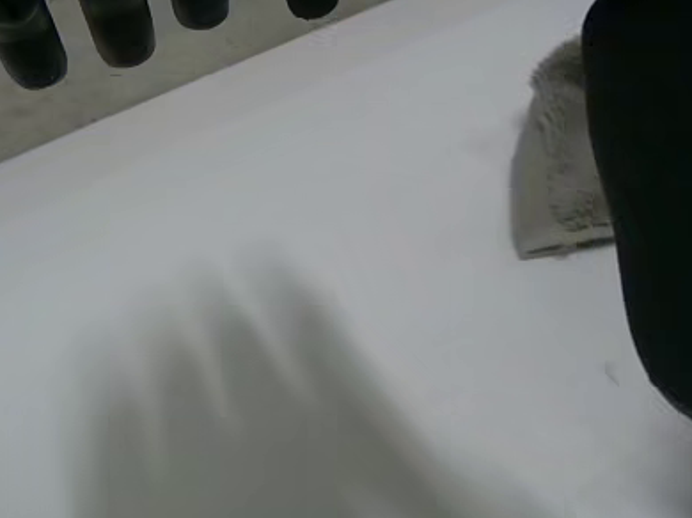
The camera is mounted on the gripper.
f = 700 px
Along the camera's viewing axis, the surface at (393, 199) is 311 millimeters out.
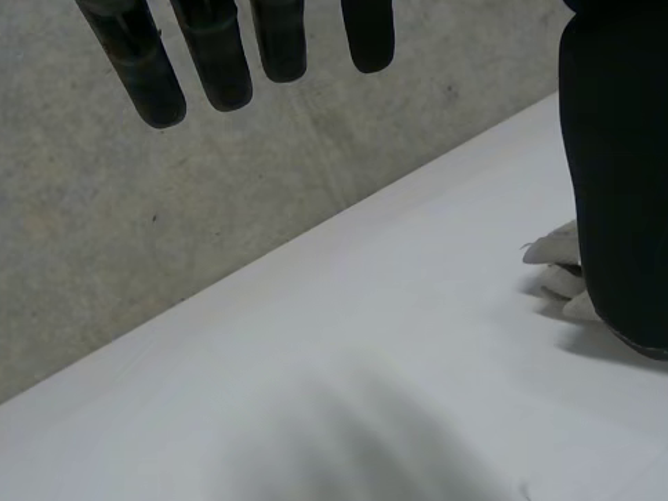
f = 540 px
Along the camera's viewing axis, the surface at (371, 87) is 698 millimeters out.
